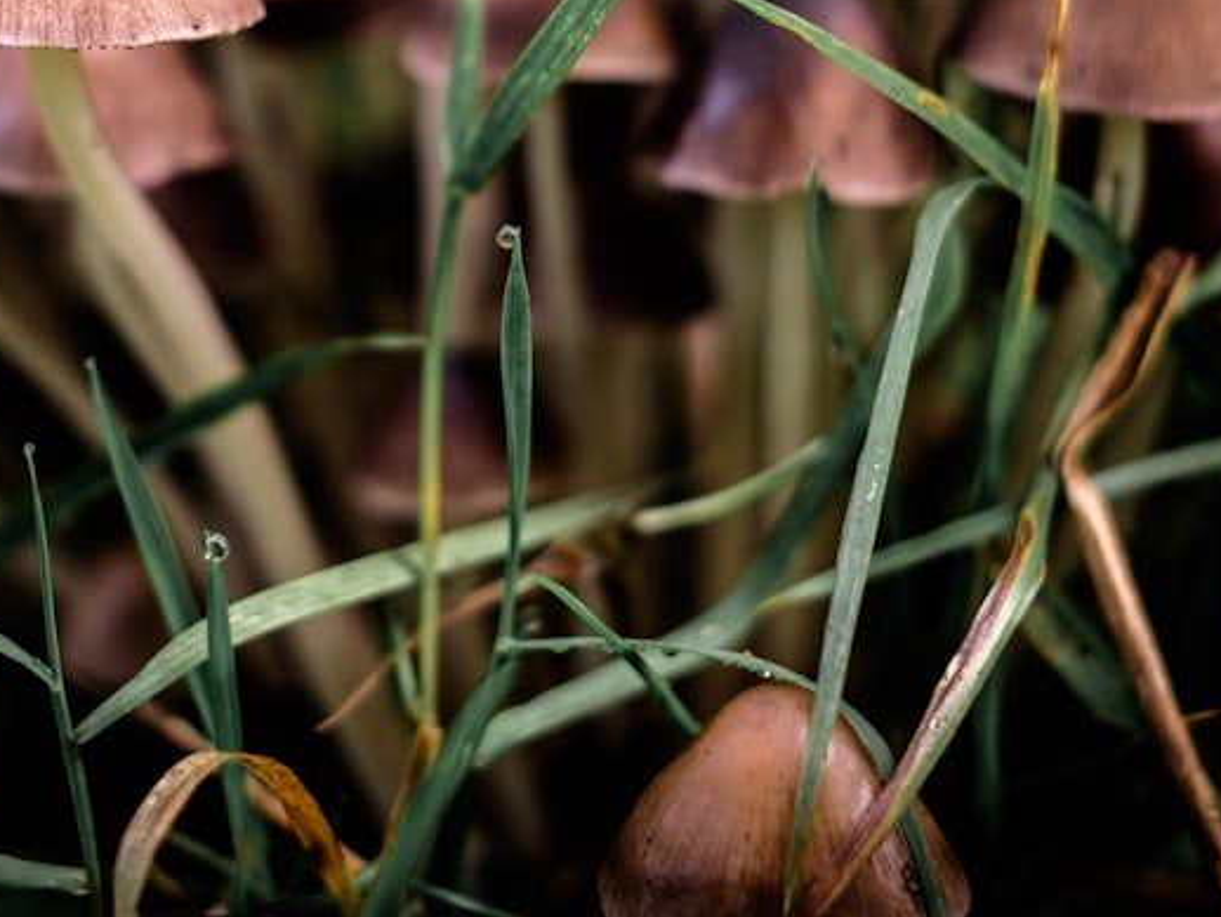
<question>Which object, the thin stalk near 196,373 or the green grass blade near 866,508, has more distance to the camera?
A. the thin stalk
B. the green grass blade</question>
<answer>A. the thin stalk</answer>
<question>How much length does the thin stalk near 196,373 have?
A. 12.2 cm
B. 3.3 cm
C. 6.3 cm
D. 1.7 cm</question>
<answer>C. 6.3 cm</answer>
